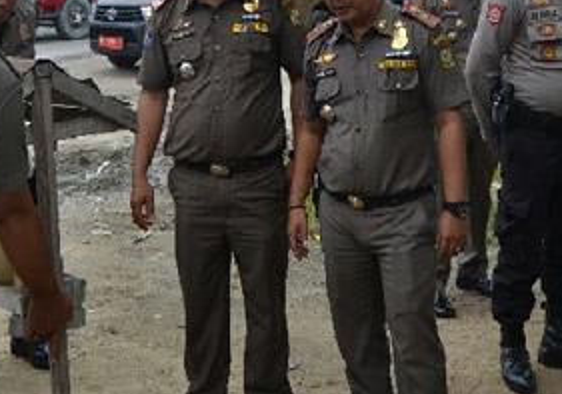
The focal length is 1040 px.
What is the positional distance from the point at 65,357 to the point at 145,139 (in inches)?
41.5

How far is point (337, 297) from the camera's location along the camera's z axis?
3.58 m

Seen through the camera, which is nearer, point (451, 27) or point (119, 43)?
point (451, 27)

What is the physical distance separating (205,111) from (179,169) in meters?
0.27

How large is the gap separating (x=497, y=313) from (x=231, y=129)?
4.85 feet

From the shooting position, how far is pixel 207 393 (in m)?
3.90

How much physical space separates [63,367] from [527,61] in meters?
2.24

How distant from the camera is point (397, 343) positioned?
11.1ft

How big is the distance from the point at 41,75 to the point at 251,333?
1.42 m

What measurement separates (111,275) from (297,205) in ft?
8.34

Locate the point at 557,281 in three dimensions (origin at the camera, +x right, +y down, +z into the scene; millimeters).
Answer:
(1141, 343, 4418)

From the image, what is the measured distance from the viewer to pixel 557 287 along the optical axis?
4437 mm

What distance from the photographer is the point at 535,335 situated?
16.2 ft

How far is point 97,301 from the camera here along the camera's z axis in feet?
18.0

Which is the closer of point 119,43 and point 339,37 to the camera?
point 339,37

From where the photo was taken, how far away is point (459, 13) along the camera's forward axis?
17.2ft

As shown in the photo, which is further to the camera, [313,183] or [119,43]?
[119,43]

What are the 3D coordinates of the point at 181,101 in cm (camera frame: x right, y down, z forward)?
(-36, -34, 368)

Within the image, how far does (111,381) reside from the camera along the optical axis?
14.9 feet

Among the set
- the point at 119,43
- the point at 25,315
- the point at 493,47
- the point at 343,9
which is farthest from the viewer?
the point at 119,43

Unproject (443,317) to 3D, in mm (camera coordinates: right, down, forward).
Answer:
(787, 580, 5186)

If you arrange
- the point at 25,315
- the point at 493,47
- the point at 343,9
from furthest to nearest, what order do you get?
1. the point at 493,47
2. the point at 343,9
3. the point at 25,315

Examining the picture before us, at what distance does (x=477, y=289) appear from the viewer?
5.49 metres
